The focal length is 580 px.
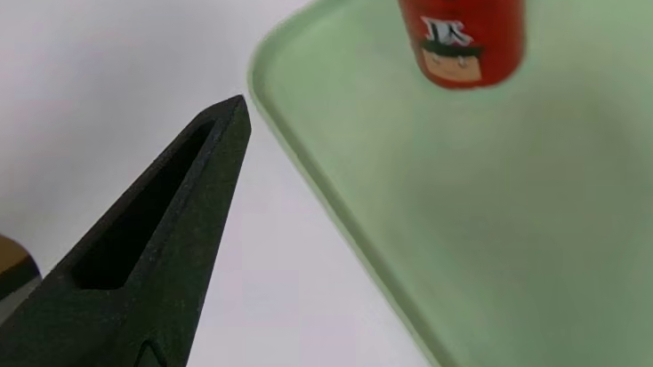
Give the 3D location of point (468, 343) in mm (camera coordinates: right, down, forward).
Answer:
(61, 69, 247)

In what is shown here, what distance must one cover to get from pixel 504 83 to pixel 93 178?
0.753 feet

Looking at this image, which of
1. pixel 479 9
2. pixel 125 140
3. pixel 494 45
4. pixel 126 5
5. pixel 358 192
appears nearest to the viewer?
pixel 479 9

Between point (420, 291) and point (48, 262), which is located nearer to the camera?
point (420, 291)

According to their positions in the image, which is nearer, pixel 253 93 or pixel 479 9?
pixel 479 9

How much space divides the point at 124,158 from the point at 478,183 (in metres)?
0.196

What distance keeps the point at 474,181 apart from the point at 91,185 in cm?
21.0

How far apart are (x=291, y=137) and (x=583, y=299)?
164 mm

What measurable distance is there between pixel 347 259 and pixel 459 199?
2.36 inches

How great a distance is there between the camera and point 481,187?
0.876 feet

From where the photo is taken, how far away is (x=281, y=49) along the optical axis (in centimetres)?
33.1

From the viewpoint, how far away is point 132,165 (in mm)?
337

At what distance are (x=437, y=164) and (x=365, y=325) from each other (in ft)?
0.270

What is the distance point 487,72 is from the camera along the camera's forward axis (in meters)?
0.261

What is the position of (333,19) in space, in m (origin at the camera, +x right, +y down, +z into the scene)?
(0.004, -0.094, 0.328)

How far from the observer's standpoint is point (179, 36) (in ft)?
1.180

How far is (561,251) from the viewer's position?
0.805ft

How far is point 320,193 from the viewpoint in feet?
0.947

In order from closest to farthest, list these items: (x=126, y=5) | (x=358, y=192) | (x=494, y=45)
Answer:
1. (x=494, y=45)
2. (x=358, y=192)
3. (x=126, y=5)

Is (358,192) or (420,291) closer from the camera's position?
(420,291)

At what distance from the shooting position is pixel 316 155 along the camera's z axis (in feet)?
0.991

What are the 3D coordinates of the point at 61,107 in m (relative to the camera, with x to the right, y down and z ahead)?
(-0.155, -0.046, 0.369)

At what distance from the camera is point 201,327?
290 millimetres
